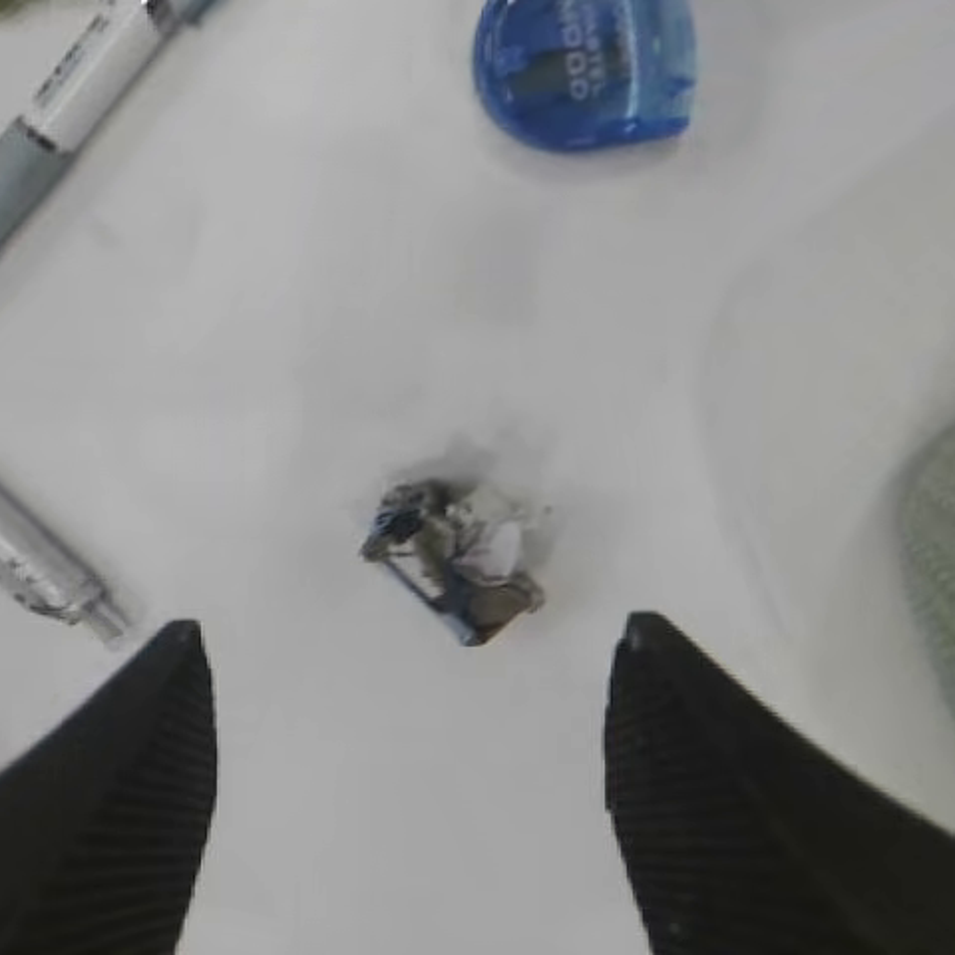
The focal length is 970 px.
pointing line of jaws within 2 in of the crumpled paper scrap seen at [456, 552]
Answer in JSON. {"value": true}
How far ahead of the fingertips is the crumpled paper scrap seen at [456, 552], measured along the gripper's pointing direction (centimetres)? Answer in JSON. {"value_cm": 7.1}
